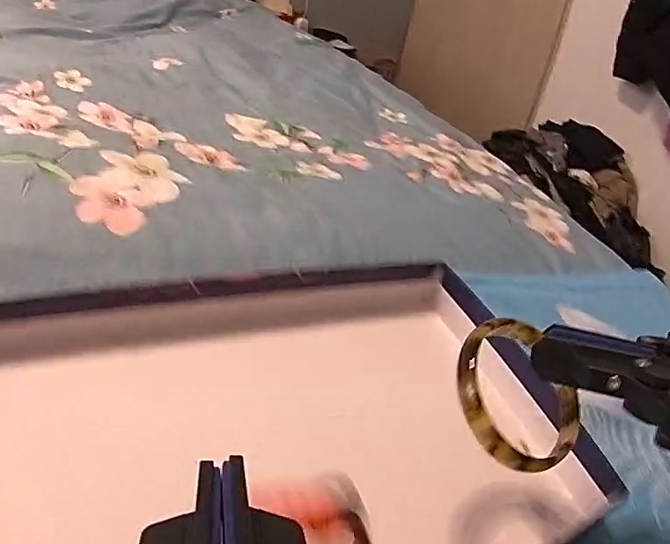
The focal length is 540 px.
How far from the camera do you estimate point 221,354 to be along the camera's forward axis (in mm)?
273

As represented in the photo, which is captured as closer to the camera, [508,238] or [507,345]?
[507,345]

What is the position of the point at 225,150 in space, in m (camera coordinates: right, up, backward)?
(-0.137, 0.160, -0.687)

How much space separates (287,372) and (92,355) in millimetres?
100

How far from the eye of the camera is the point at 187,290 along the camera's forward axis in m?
0.269

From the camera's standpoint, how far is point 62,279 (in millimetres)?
389

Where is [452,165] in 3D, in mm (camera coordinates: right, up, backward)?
(203, 181, -893)

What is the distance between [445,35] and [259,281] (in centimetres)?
240.0

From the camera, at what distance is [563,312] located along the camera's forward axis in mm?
413

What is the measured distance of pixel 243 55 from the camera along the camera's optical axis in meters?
1.174

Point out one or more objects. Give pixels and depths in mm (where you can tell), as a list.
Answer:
- blurred red bangle [342, 535]
- shallow box [52, 403]: 215 mm

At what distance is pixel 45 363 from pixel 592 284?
1.517 ft

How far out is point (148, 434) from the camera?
21.9 centimetres

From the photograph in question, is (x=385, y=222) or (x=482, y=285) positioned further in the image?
(x=385, y=222)

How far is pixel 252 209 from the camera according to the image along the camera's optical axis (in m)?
0.536

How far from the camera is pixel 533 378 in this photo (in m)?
0.291

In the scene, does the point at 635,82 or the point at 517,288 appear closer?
the point at 517,288

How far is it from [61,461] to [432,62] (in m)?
2.563
